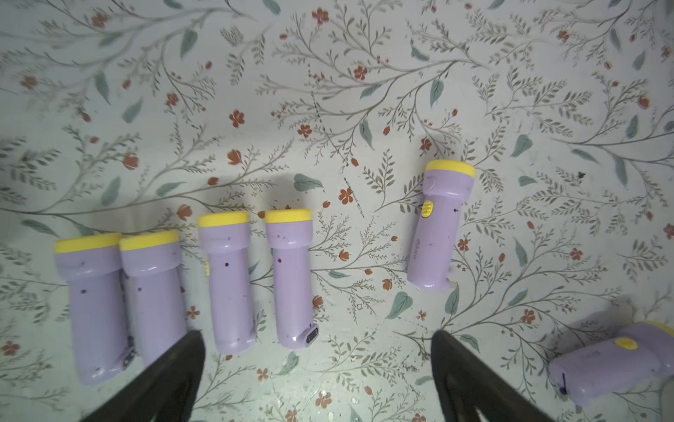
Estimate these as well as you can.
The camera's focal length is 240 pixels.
deeper of the surface at (152,357) and the surface at (267,24) - the surface at (267,24)
spatial distance the surface at (190,211) to the surface at (388,202) - 205 mm
estimated depth of the surface at (388,202) - 253 mm
deeper object, the surface at (190,211) vs the surface at (284,225) - the surface at (190,211)
